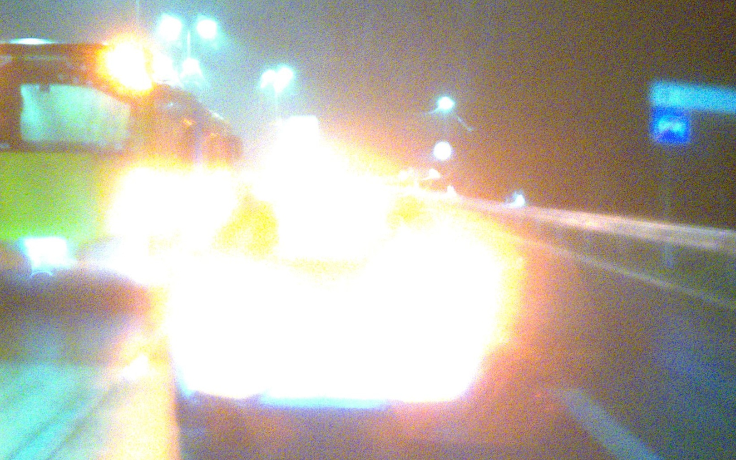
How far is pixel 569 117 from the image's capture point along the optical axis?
28121 mm

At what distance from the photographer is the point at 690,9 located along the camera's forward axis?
1090 inches

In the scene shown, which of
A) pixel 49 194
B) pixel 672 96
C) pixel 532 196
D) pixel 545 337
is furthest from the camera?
pixel 532 196

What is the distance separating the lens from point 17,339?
17922 mm

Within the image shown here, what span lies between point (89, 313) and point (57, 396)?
1022mm

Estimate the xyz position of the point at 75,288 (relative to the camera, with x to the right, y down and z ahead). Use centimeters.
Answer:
(-339, 67, 1798)

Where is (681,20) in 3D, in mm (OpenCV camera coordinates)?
(5561, -3696, 27626)

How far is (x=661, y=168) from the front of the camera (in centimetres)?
2789

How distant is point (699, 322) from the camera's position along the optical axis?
2799cm

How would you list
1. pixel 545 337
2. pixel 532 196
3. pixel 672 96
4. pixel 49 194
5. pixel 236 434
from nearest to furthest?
1. pixel 236 434
2. pixel 545 337
3. pixel 49 194
4. pixel 672 96
5. pixel 532 196

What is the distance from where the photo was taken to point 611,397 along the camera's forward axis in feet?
37.4

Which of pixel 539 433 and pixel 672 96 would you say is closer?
pixel 539 433

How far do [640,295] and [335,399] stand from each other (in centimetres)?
2049

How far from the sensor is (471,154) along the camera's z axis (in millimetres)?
75526

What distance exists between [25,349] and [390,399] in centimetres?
1062

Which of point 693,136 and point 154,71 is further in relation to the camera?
point 693,136

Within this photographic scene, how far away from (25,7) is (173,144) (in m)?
13.5

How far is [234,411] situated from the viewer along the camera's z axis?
8151 mm

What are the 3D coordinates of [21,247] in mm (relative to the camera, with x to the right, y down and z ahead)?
(-3994, 201, 17888)

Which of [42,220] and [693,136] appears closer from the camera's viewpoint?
[42,220]

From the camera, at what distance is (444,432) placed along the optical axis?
831 cm

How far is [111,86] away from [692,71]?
1322 cm

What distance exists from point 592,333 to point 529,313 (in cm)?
228
